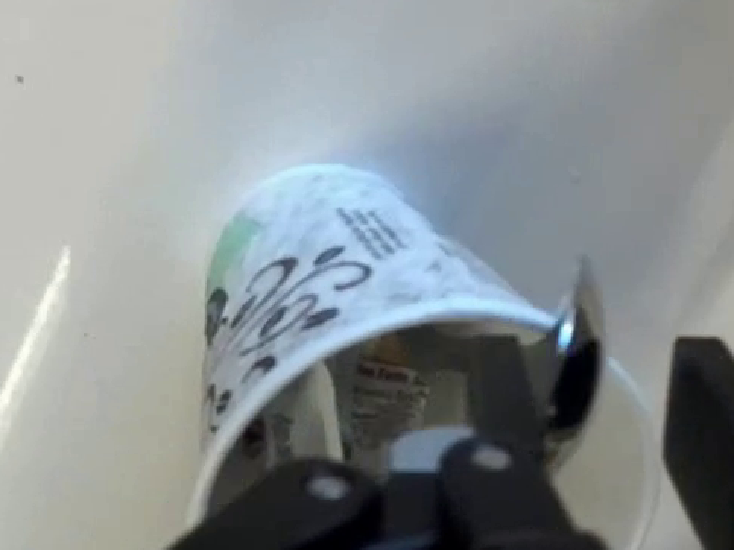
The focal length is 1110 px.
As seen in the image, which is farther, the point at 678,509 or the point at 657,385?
the point at 678,509

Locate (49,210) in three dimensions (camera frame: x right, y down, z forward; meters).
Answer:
(-0.079, -0.016, 0.282)

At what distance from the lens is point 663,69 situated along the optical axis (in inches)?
11.97

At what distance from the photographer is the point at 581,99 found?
0.302 meters

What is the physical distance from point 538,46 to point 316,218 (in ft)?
0.286

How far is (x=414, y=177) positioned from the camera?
30.1 centimetres

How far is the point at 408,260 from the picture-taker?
8.15 inches

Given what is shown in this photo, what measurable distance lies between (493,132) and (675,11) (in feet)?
0.191

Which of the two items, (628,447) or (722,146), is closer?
(628,447)

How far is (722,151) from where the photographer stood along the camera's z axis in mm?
319

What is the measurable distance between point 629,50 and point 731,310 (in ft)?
0.307

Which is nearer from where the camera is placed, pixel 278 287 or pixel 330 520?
pixel 330 520

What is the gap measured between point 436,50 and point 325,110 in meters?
0.032

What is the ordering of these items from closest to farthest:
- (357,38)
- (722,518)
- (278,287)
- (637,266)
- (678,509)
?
1. (722,518)
2. (278,287)
3. (357,38)
4. (637,266)
5. (678,509)

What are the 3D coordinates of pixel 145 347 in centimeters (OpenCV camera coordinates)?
(-6.0, 2.0, 30.4)

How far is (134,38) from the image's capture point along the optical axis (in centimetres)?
26.9

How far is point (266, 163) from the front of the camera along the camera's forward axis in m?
0.290

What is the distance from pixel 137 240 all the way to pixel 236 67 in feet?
0.170

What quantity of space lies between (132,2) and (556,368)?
146 millimetres

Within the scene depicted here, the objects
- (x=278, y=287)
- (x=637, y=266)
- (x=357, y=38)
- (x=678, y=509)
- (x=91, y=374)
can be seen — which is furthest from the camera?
(x=678, y=509)

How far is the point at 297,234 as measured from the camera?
0.793 feet

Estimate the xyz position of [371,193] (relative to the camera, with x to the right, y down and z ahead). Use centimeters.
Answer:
(0.1, -2.0, 26.9)

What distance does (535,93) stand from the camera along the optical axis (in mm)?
299
